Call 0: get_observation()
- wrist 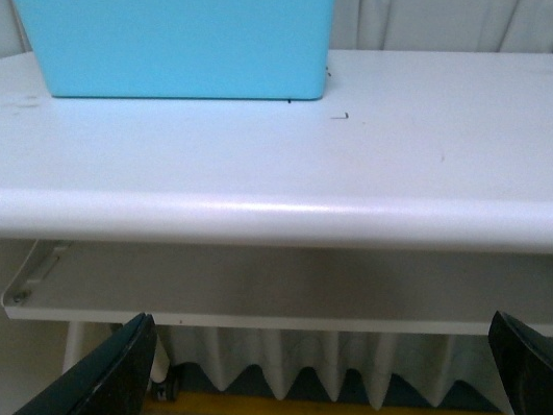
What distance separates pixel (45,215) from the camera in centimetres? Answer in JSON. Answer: {"result_cm": 22.2}
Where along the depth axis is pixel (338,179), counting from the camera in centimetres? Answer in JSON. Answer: {"result_cm": 24.9}
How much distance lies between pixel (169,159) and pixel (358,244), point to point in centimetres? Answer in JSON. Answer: {"result_cm": 13.6}
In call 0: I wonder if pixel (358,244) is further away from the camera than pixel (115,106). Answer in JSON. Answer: {"result": false}
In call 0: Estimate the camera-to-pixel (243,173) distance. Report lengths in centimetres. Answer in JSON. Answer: {"result_cm": 25.6}
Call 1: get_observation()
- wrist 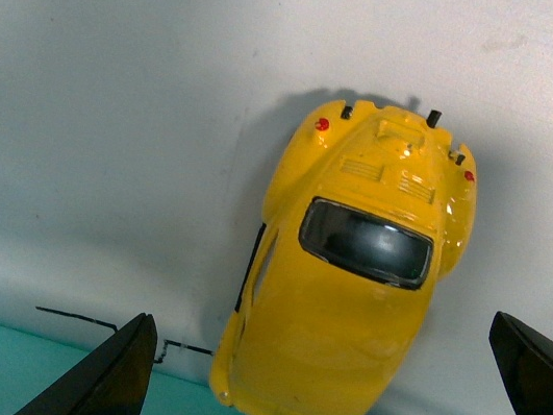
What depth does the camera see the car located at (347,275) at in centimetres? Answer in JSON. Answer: {"result_cm": 8.4}
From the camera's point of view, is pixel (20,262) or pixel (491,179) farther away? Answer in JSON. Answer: {"result": "pixel (20,262)"}
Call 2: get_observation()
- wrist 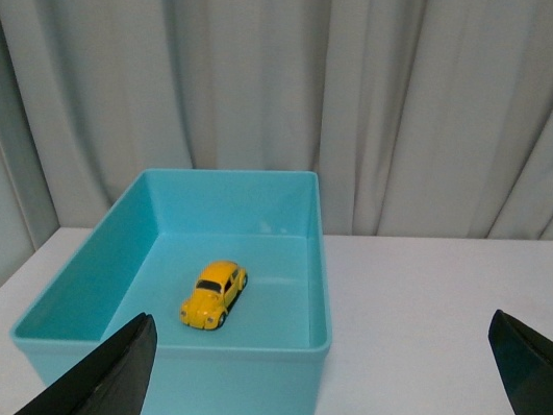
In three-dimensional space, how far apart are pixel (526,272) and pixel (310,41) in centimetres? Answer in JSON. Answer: {"result_cm": 40.4}
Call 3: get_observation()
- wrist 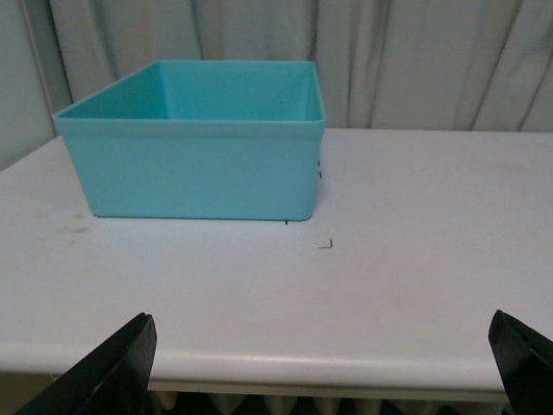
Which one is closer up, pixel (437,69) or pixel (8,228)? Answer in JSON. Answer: {"result": "pixel (8,228)"}
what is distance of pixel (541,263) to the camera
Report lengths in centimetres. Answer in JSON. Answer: {"result_cm": 39.0}
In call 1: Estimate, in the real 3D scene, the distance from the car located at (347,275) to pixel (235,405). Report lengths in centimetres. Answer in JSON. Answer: {"result_cm": 5.8}
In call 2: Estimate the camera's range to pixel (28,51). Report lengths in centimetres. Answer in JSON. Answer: {"result_cm": 47.2}
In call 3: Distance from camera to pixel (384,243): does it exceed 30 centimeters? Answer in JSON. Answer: {"result": true}
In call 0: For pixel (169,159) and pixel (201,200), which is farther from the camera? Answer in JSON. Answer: {"result": "pixel (169,159)"}
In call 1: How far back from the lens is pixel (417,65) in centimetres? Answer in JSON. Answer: {"result_cm": 10.0}
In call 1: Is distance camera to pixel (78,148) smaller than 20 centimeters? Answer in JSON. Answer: {"result": true}
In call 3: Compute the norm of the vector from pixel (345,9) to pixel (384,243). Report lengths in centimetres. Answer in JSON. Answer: {"result_cm": 36.2}
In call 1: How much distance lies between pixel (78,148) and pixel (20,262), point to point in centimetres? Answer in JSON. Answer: {"result_cm": 5.5}
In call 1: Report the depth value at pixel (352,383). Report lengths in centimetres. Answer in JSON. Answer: {"result_cm": 9.5}
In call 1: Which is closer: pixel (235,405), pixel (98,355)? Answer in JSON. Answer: {"result": "pixel (98,355)"}
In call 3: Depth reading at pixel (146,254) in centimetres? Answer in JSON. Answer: {"result_cm": 39.7}
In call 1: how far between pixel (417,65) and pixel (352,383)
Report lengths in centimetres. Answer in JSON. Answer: {"result_cm": 7.7}
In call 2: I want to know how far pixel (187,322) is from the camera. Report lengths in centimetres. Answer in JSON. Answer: {"result_cm": 42.7}
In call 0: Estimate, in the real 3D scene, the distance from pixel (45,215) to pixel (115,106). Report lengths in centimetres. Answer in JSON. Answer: {"result_cm": 16.7}
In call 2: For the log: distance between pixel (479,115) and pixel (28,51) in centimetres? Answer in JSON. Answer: {"result_cm": 51.7}
